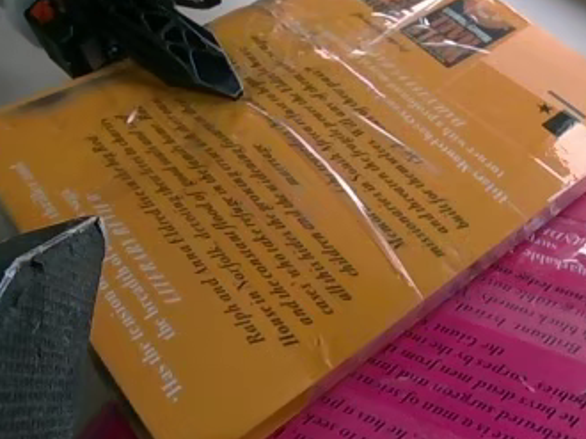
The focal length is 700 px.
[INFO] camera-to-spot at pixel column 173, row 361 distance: 20 cm
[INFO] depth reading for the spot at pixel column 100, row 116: 27 cm
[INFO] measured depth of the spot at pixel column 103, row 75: 28 cm
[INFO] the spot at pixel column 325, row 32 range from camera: 31 cm
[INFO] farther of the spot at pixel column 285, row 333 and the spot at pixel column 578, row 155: the spot at pixel column 578, row 155
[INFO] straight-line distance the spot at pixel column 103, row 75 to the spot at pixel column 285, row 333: 14 cm
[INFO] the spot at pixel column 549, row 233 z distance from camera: 27 cm
